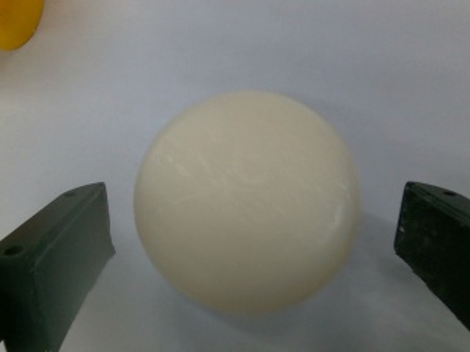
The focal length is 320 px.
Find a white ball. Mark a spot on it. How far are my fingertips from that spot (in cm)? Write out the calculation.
Where the fingertips would meet: at (248, 194), depth ≈ 11.2 cm
White ball: at (247, 188), depth ≈ 8.9 cm
Ahead = object depth - fingertip depth = 8.9 - 11.2 = -2.3 cm
Right of the fingertips ≈ -0.2 cm
Down from the fingertips ≈ -0.3 cm
Straight-line distance = sqrt(ahead^2 + right^2 + down^2) = sqrt((-2.3)^2 + (-0.2)^2 + (-0.3)^2) = 2.3 cm
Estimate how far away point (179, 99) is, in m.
0.142
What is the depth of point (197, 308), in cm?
11.7
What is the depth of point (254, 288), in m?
0.084
